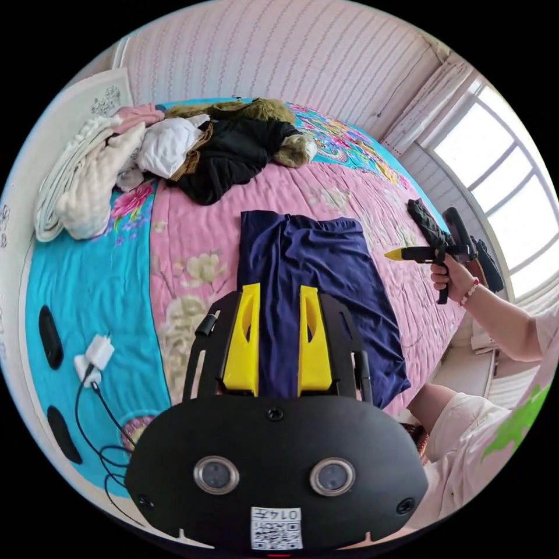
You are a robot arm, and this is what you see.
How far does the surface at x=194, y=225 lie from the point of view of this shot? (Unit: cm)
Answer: 28.9 cm
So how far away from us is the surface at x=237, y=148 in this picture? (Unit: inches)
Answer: 12.8 in
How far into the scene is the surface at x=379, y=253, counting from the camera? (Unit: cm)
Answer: 43.6 cm
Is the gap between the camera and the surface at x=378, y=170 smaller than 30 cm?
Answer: no
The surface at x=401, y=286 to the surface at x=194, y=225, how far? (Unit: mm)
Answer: 565 mm
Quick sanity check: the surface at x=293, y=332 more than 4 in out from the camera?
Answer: yes
